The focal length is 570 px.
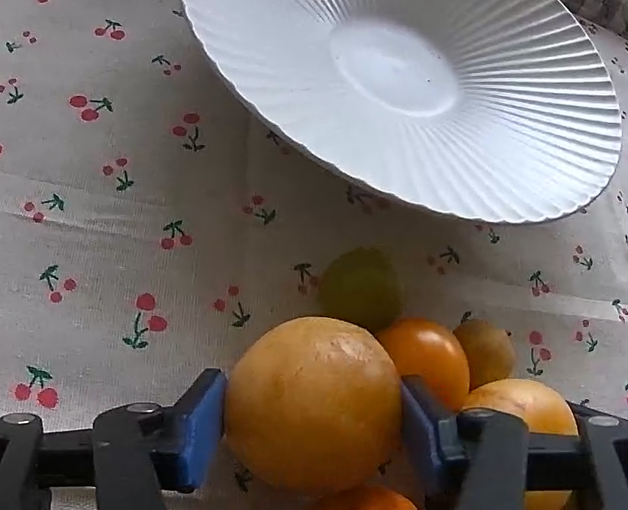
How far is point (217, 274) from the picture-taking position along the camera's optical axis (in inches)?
7.44

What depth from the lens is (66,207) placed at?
18.2cm

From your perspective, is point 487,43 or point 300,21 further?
point 487,43

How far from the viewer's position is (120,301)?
17.4 cm

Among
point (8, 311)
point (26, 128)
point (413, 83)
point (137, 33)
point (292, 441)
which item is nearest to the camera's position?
point (292, 441)

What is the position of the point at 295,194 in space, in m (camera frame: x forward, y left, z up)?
(0.213, 0.007, 0.023)

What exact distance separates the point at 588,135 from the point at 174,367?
0.199 m

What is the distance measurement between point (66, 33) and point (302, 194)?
0.410ft

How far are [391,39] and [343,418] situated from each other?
0.654ft

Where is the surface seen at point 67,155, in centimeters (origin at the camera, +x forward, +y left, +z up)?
(19.1, 8.9, 3.6)

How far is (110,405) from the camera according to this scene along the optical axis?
6.23 inches

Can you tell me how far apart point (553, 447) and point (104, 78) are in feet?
0.669

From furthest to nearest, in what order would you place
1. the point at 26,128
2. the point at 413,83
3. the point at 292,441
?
1. the point at 413,83
2. the point at 26,128
3. the point at 292,441

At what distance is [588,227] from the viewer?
0.255 m

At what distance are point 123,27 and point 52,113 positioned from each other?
0.188 ft

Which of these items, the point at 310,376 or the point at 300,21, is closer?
the point at 310,376

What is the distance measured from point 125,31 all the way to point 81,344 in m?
0.139

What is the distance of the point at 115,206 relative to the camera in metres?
0.188

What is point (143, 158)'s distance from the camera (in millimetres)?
200

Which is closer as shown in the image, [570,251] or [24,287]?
[24,287]

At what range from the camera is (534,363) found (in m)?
0.212

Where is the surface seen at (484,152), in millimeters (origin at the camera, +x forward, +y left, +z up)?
(224, -70, 42)

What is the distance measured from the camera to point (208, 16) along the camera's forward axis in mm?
190
